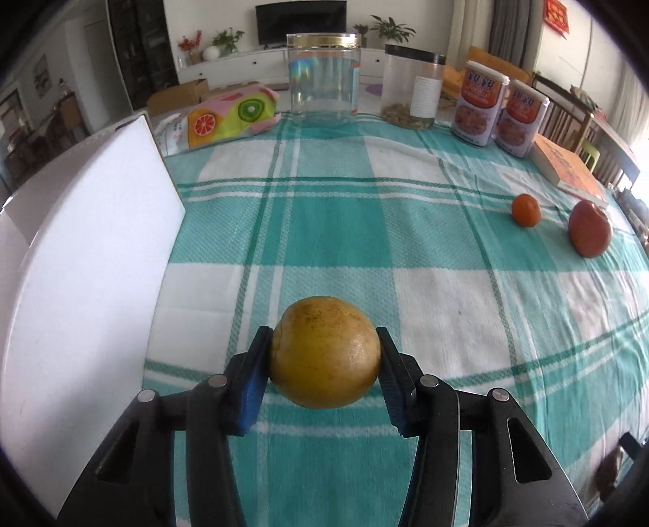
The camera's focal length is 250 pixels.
> To carry something from the yellow fruit at (325,352) over to the small orange at (526,211), which direction in the camera image does the arm travel, right or left?
right
> Which piece, left or right, would the yellow fruit at (325,352) land in if the picture were sliced top to bottom at a point between the yellow fruit at (325,352) and the small orange at (526,211)?
left
> Looking from the bottom of the picture upward, is the yellow fruit at (325,352) seen earlier than the small orange at (526,211)?
yes
